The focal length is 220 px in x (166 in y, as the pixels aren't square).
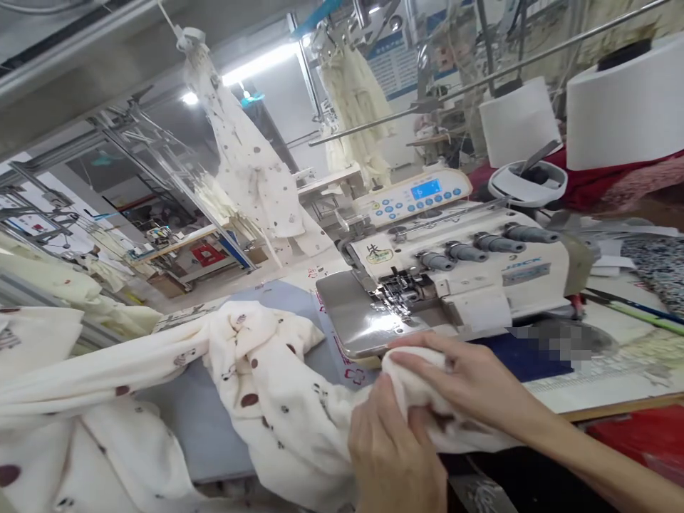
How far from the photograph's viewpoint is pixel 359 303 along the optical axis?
0.392 meters

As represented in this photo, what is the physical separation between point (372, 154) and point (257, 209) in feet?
2.965

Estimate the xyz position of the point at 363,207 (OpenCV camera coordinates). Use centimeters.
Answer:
(2.8, -9.8, 35.8)

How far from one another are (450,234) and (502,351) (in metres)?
0.240

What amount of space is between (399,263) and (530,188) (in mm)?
200

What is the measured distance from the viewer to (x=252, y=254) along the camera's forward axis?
2.476 metres

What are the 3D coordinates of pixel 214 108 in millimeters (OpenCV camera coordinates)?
(-482, -763, 769)

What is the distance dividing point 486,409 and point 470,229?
0.237 m

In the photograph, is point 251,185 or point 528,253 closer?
point 528,253

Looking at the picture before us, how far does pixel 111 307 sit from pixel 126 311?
0.069 m

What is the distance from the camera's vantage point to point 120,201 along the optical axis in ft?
19.579

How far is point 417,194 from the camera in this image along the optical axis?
36.5 centimetres

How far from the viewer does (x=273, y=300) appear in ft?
2.116

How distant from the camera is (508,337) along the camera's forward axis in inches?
15.78

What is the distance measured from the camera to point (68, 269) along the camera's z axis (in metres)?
0.488

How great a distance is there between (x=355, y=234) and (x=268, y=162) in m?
0.847

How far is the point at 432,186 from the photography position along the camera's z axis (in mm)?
365

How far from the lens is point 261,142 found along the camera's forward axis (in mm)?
862

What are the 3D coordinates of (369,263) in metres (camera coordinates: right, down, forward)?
(0.032, 0.011, 0.308)
